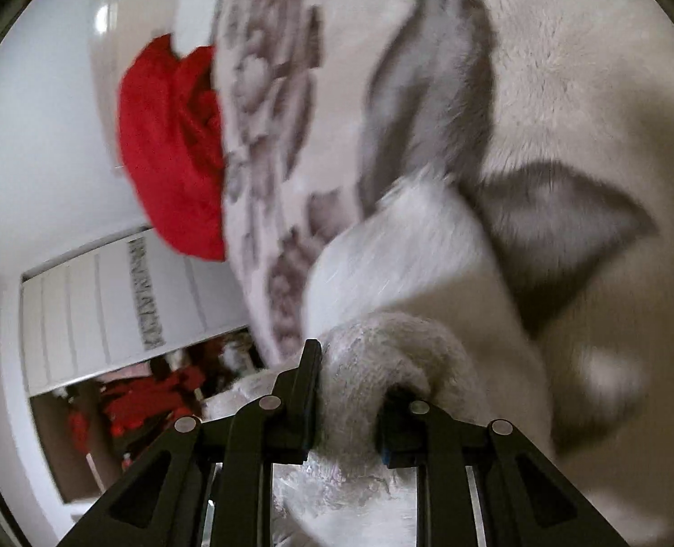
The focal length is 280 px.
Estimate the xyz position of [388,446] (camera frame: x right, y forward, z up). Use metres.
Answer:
(0.014, 0.066, -0.048)

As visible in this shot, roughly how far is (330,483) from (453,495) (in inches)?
1.97

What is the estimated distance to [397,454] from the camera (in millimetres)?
64

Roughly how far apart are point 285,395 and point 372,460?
37 mm

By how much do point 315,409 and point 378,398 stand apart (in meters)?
0.02

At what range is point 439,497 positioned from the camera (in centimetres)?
4.3

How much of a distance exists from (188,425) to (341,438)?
4.9cm

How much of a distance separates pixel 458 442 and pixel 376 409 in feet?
0.10

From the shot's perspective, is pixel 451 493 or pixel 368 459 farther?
pixel 368 459

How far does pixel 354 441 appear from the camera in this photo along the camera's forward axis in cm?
7.9

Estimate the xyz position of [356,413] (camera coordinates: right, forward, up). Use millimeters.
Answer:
(6, 81, -44)

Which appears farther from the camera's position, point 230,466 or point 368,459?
point 368,459

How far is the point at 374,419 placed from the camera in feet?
0.27

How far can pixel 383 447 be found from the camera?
6.8 centimetres

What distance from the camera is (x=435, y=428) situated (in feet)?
0.22

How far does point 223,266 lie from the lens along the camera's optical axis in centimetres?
161.8

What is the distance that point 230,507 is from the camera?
4.0cm

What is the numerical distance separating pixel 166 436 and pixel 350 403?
2.30 inches

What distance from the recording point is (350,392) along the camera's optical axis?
3.31 inches

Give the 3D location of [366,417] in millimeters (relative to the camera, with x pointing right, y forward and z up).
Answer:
(9, 80, -46)

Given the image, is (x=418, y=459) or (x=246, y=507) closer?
(x=246, y=507)
